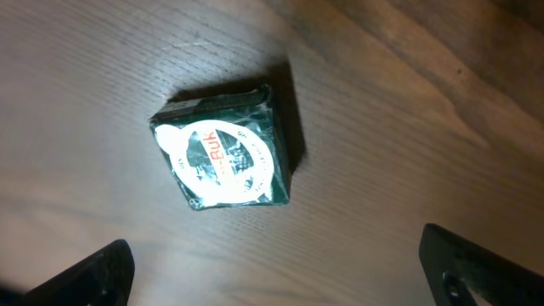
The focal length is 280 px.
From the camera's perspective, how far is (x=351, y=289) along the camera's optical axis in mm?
246

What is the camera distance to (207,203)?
0.547ft

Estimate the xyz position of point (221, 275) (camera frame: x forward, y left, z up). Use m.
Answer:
(0.256, 0.046, -0.112)

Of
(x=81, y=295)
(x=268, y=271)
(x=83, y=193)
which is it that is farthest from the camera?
(x=268, y=271)

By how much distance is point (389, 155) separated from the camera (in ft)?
0.542

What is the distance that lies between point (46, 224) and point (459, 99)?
0.319 m

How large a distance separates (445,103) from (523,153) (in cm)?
5.7

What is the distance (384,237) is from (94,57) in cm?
21.7

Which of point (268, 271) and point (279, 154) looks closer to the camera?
point (279, 154)

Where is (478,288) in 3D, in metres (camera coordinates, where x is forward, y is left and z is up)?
(0.070, -0.051, -0.033)

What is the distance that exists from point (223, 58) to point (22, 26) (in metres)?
0.107

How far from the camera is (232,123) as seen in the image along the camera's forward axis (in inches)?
5.29

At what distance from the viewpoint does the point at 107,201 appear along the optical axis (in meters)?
0.215

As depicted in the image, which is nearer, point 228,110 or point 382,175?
point 228,110

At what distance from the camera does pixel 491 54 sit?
0.129 metres

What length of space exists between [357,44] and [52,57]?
162mm

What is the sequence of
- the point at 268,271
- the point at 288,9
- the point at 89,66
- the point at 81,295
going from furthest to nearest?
the point at 268,271 > the point at 89,66 > the point at 288,9 > the point at 81,295

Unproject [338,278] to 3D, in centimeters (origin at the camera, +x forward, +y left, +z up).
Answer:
(23.9, -5.6, -10.6)

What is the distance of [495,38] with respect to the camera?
125mm

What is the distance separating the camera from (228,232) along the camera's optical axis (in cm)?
22.0

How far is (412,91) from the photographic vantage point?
14.3 centimetres

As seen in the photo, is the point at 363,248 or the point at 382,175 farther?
the point at 363,248

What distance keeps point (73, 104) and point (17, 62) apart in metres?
0.034
